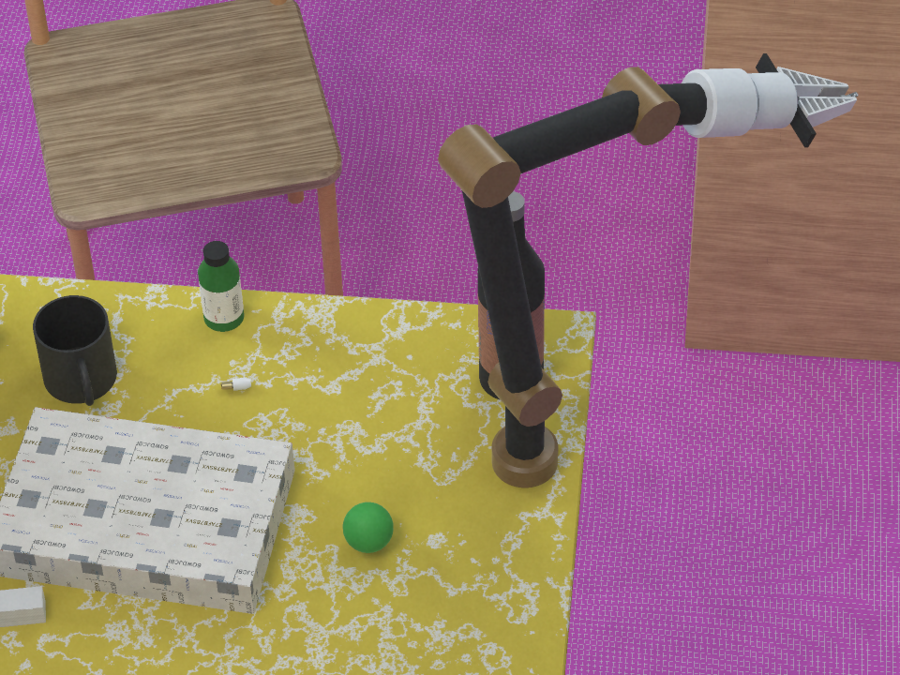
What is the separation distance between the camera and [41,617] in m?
3.055

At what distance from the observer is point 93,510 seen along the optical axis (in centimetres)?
309.7

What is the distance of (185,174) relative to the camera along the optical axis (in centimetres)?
417.7

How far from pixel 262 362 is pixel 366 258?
139.2 centimetres

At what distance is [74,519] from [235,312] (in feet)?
1.193

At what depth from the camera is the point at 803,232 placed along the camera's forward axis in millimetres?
4298

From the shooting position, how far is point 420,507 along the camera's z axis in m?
3.157

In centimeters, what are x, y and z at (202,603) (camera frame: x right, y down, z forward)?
(-27.2, 29.3, 306.8)

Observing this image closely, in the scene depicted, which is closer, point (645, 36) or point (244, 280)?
point (244, 280)

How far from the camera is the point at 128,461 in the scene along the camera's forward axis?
3141 mm

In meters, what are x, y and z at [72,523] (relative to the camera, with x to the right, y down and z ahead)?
(-0.418, 0.206, 3.085)

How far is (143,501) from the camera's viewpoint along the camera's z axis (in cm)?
310.4

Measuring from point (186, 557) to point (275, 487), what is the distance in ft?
0.437

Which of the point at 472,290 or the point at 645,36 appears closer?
the point at 472,290

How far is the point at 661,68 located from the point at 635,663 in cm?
127.1

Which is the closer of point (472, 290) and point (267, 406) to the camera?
point (267, 406)

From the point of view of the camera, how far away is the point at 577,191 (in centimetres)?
477.2

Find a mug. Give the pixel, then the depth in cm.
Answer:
(75,349), 331.5 cm

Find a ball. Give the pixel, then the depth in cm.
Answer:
[367, 527], 307.7 cm
